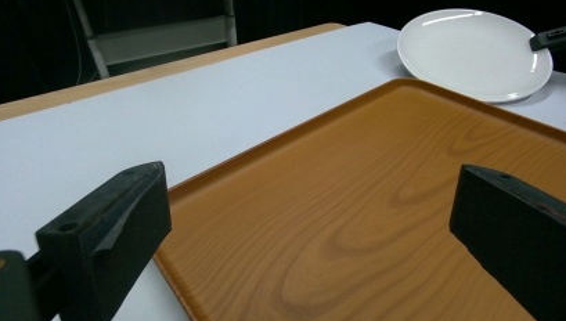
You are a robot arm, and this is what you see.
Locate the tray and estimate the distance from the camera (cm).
(375, 201), 24.7 centimeters
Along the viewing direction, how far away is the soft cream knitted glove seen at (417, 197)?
Not in this picture
